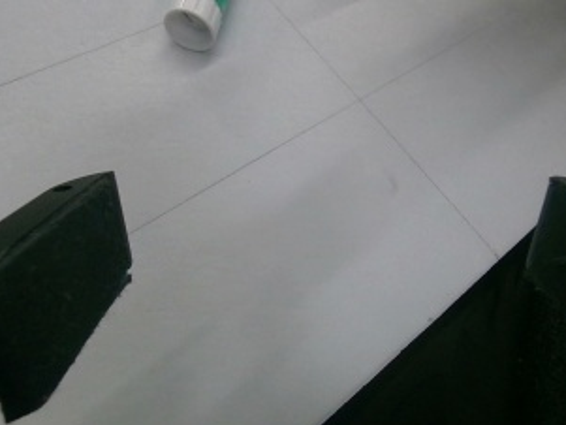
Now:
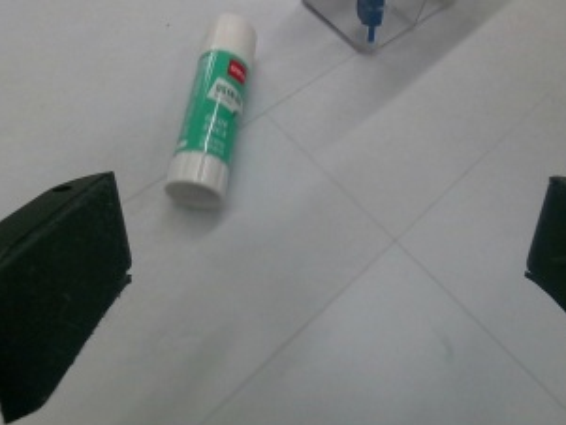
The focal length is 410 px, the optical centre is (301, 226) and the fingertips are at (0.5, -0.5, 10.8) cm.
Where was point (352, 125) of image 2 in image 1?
[335, 7]
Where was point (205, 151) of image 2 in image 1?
out of view
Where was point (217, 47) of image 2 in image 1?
out of view
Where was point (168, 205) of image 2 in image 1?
[165, 44]
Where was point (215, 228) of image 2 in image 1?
[206, 67]
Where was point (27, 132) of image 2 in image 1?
out of view
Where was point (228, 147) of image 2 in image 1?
out of view
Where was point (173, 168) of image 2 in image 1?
[173, 3]
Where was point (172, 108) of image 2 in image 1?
out of view
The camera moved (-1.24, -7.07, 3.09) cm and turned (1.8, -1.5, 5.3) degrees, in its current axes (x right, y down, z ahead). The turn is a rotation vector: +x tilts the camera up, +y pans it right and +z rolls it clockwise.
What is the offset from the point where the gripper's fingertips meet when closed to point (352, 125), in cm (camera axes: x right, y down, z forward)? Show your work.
Match in image 1: (335, 7)
Lens distortion: small
Corrected for the turn = (335, 7) rotated by (-1.8, 1.5, -5.3) degrees = (326, 20)
Parallax in y = 20 - 125 = -105 px
Pixels from centre = 20 - 226 = -206 px
Depth = (focal length * move down - pixels from centre * move ahead) / parallax = (410 * (-7.07) - (-206) * 3.09) / (-105) = (-2898.7 - (-636.54)) / (-105) = -2262.16 / (-105) = 21.5 cm
Right of the camera = (x - centre x) * depth / focal length = (352 - 301) * 21.5 / 410 = 2.7 cm
Down from the camera = (y - centre y) * depth / focal length = (125 - 226) * 21.5 / 410 = -5.3 cm
Offset = (right, down, depth) - fingertips = (2.7, -5.3, 21.5) - (0.5, -0.5, 10.8) = (2.2, -4.8, 10.7) cm
Is that point where the fingertips would close? no
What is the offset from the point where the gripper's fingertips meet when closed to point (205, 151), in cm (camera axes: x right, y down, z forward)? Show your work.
Match in image 1: out of view, so can't triangulate
Estimated depth: about 16.8 cm
Right of the camera = (x - centre x) * depth / focal length = (205 - 301) * 16.8 / 410 = -3.9 cm
Down from the camera = (y - centre y) * depth / focal length = (151 - 226) * 16.8 / 410 = -3.1 cm
Offset = (right, down, depth) - fingertips = (-3.9, -3.1, 16.8) - (0.5, -0.5, 10.8) = (-4.4, -2.6, 6.0) cm
Is that point where the fingertips would close? no
